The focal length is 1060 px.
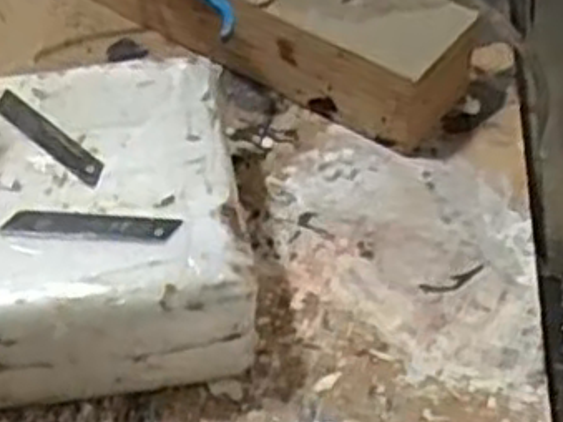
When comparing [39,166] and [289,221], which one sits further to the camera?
[289,221]

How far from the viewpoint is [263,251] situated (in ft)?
2.312

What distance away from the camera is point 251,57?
78.6cm

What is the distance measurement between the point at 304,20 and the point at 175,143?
0.159m

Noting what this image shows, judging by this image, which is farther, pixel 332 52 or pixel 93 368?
pixel 332 52

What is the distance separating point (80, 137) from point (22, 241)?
83 mm

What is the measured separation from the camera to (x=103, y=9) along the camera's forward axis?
86.2 centimetres

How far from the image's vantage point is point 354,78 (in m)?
0.736

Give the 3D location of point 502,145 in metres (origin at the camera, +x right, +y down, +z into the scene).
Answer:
(0.151, -0.045, 0.756)

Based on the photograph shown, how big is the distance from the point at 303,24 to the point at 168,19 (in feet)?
0.442

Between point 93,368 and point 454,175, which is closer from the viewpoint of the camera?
point 93,368

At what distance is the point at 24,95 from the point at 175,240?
0.510 ft

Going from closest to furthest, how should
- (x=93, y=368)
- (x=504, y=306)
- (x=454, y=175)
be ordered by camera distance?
(x=93, y=368) < (x=504, y=306) < (x=454, y=175)

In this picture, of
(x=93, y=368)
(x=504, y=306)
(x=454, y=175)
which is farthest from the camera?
(x=454, y=175)

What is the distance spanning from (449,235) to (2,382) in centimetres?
30.2

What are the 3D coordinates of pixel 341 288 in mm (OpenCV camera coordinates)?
(37, 49, 683)

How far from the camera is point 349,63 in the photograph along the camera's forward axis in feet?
2.394

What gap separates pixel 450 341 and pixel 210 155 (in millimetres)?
185

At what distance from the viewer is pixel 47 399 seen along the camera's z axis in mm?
621

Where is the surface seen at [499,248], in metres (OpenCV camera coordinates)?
(0.139, 0.025, 0.701)

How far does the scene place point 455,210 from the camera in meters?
0.720

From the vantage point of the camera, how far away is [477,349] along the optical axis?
653 mm

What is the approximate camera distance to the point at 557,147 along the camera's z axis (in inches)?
70.73
